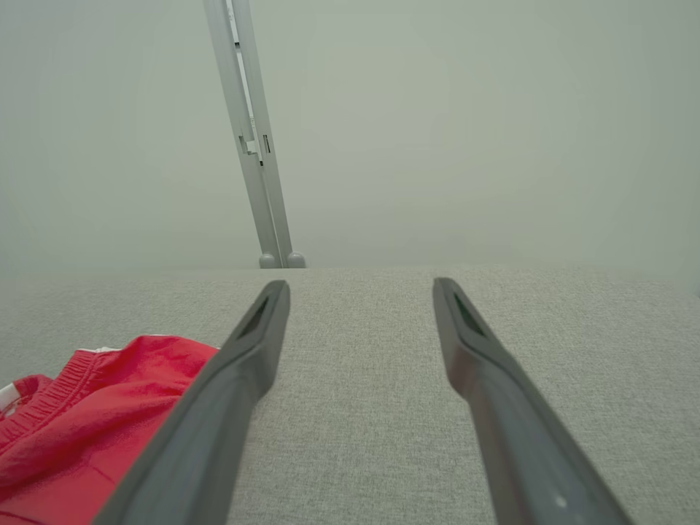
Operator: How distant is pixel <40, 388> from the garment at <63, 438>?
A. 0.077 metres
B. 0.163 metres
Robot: A
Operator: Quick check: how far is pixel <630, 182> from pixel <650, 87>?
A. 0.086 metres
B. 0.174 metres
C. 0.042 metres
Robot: B
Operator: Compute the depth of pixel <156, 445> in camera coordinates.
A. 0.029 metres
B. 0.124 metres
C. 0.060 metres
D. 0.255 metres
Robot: C
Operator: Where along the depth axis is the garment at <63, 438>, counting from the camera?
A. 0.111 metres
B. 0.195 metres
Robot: B
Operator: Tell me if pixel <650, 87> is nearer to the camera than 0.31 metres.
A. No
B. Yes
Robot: A
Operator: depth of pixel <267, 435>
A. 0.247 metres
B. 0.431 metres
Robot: A
